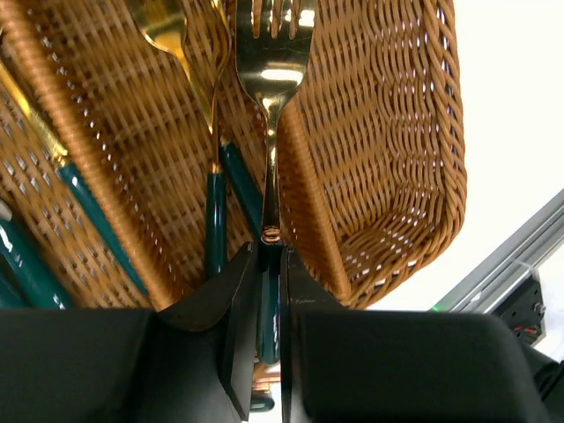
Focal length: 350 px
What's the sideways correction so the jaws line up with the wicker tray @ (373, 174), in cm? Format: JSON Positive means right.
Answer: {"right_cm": 7.1}
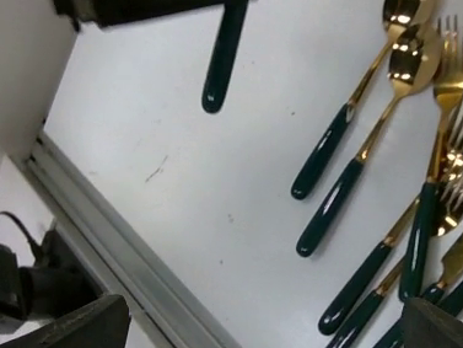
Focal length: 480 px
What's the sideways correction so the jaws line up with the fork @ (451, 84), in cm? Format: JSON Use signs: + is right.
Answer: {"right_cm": 11.8}
